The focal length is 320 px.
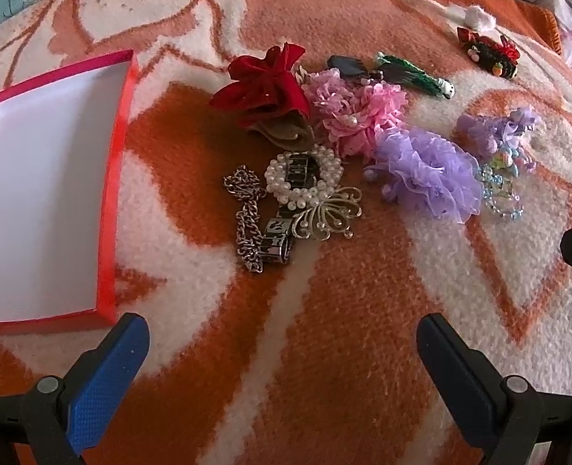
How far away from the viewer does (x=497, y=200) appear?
19.6 cm

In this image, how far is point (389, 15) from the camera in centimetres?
36.0

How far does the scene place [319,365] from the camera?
157 millimetres

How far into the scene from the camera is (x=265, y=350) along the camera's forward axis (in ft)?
0.559

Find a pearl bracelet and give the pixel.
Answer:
(304,178)

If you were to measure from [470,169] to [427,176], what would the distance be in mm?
42

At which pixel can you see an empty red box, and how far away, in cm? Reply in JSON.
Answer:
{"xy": [117, 152], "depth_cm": 21.3}

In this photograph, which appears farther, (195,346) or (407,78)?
(407,78)

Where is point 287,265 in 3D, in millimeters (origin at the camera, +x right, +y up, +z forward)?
(1, -21, 199)

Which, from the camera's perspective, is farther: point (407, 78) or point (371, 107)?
point (407, 78)

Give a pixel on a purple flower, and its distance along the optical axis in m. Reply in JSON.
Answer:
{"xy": [433, 178], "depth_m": 0.172}

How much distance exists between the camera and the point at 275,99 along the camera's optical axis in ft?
0.695

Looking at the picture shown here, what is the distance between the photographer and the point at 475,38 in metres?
0.326

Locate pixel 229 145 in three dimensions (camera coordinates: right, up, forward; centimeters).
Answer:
(-4.7, 7.3, 26.0)

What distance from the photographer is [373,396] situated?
139 millimetres

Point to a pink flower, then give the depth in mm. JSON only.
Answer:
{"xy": [358, 111], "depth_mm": 219}

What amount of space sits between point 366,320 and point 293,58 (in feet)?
0.755

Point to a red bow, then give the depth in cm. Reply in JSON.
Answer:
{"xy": [269, 87], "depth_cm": 22.2}

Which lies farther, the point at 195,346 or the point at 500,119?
the point at 500,119

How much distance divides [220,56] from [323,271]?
0.293m

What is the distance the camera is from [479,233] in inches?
7.15

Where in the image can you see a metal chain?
(248,215)

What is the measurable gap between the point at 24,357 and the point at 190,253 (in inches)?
5.38
